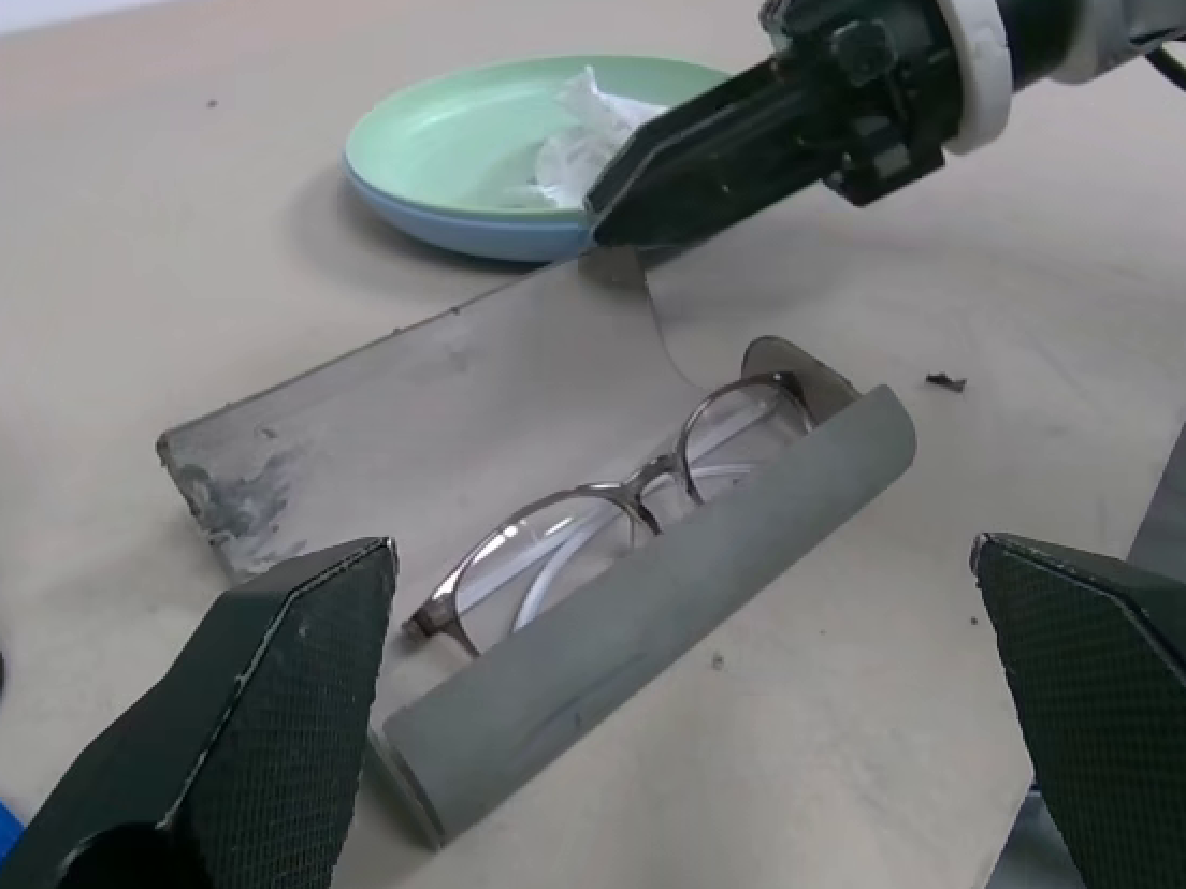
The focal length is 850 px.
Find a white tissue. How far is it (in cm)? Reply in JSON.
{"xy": [572, 159], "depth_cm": 30.7}
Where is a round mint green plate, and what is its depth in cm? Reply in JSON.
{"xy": [447, 144], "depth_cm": 37.8}
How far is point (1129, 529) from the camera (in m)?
0.217
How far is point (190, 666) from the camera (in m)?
0.069
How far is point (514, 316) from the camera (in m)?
0.233
